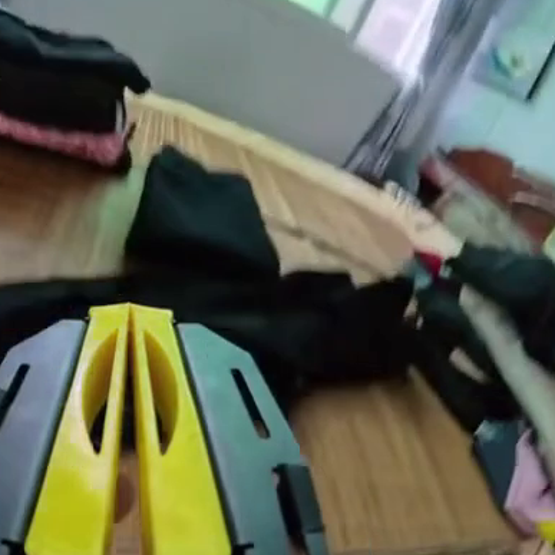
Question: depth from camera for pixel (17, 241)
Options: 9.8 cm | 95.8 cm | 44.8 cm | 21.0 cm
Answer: 44.8 cm

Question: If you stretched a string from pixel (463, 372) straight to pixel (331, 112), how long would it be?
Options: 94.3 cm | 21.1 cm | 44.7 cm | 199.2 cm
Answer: 199.2 cm

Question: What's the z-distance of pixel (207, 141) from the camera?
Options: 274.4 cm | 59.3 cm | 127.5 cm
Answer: 127.5 cm

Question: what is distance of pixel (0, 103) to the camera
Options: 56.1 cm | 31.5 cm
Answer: 56.1 cm

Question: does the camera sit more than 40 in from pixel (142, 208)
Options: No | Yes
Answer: No

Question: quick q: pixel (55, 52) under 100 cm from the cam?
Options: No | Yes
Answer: Yes

